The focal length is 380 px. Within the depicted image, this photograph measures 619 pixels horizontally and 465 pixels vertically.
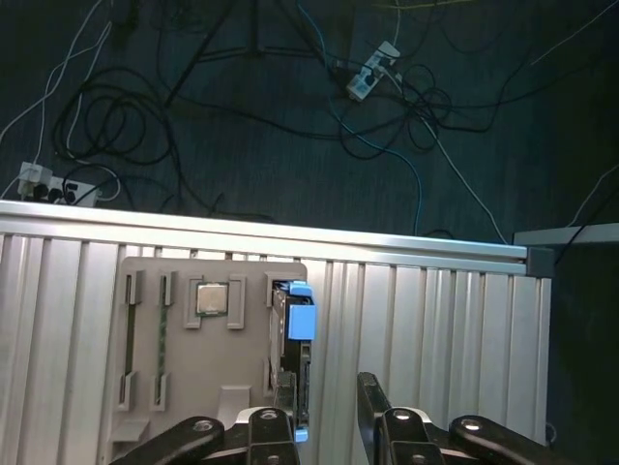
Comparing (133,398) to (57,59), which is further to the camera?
(57,59)

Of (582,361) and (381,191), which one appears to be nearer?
(381,191)

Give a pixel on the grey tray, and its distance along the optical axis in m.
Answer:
(233, 363), 0.431 m

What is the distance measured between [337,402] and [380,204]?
96.3cm

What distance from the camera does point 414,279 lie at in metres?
0.474

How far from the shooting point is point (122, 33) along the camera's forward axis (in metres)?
1.260

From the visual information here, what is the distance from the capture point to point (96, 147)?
4.056ft

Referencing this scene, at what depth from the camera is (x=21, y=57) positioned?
1.226 m

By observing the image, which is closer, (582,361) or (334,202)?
(334,202)

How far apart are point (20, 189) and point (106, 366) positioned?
1.038 meters

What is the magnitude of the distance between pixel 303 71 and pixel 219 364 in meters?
1.150

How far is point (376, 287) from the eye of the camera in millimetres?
468

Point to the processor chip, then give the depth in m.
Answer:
(211, 298), 0.424 m

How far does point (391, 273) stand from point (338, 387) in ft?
0.497

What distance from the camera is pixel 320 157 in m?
1.319

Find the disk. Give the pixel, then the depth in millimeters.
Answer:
(293,334), 292 millimeters

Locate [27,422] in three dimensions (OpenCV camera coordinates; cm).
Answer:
(-30.3, 19.9, 40.7)

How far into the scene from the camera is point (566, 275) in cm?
146.1

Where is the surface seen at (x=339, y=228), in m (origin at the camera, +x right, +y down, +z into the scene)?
(0.104, -0.033, 1.315)

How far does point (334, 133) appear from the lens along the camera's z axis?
1.330 meters
